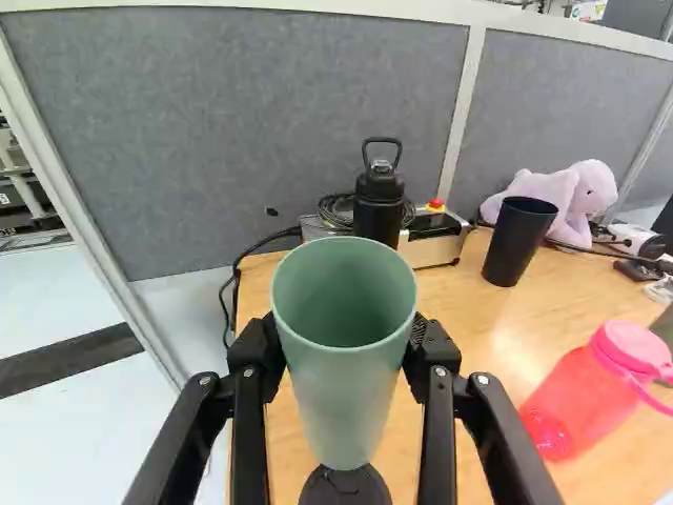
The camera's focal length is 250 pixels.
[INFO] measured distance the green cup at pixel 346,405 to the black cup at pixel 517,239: 47 centimetres
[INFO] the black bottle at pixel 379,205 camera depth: 34 centimetres
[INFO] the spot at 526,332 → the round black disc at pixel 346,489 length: 37 centimetres
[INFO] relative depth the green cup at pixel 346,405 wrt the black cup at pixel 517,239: -33 centimetres
